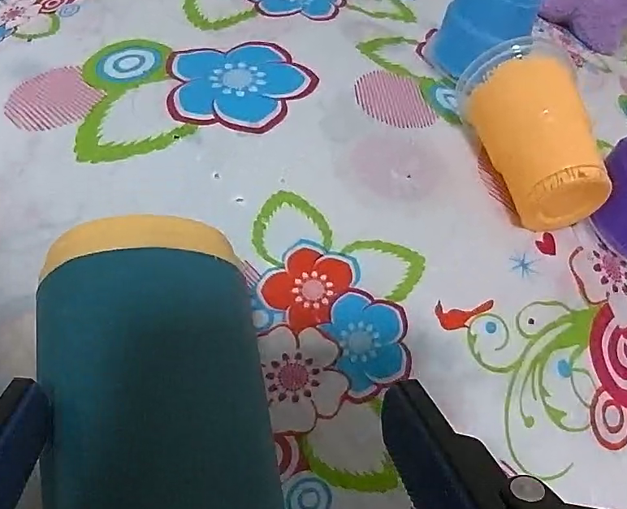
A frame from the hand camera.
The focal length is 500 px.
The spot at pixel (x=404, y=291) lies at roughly 21.1 centimeters from the camera.
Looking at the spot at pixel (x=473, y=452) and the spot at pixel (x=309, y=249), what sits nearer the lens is the spot at pixel (x=473, y=452).
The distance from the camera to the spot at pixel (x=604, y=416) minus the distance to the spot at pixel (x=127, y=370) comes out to 8.4 centimeters.
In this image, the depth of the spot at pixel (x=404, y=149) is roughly 26.3 centimeters.
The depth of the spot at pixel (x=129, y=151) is 22.7 centimeters.
